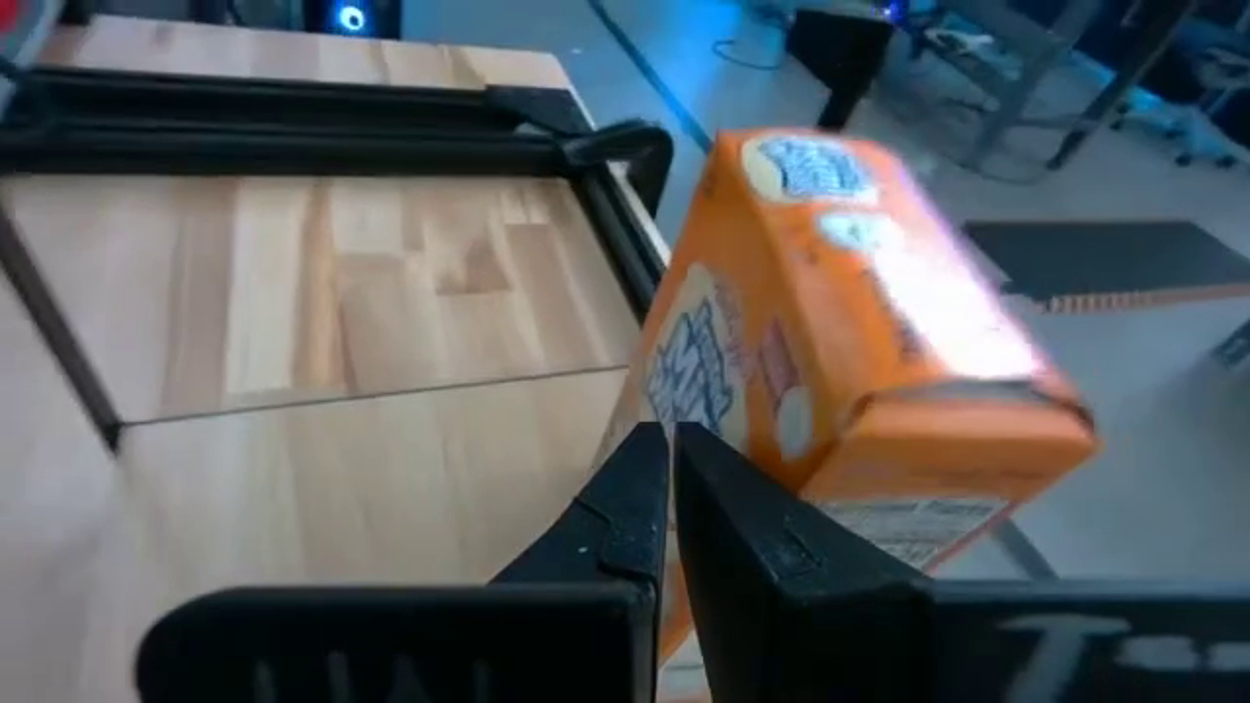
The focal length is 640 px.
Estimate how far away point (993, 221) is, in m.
2.235
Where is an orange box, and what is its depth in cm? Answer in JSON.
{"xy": [834, 344], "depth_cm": 8.7}
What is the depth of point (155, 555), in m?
0.160
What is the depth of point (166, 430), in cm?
18.3
